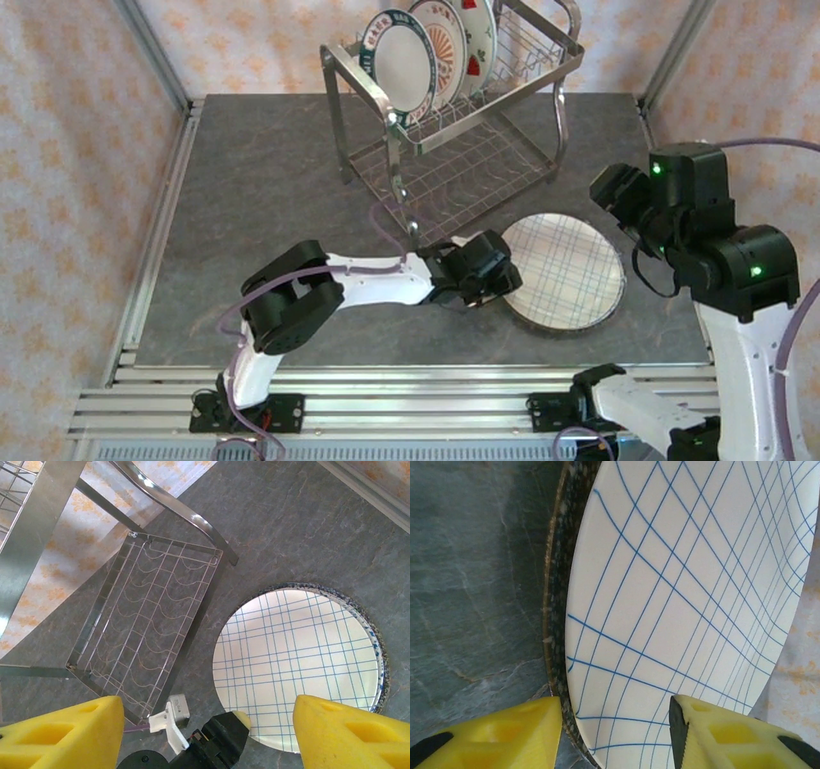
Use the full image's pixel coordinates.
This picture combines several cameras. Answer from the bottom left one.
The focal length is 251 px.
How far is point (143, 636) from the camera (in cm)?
55.4
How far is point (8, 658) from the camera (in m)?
0.833
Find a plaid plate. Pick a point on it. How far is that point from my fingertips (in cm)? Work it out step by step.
Where the fingertips would meet: at (208, 707), depth ≈ 9.3 cm
Plaid plate: at (300, 666), depth ≈ 40.6 cm
Forward = object depth - fingertip depth = 40.6 - 9.3 = 31.3 cm
Right of the fingertips ≈ 15.1 cm
Down from the fingertips ≈ 5.2 cm
Distance = √(forward² + right² + down²) = √(31.3² + 15.1² + 5.2²) = 35.1 cm
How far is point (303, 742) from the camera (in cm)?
8.6
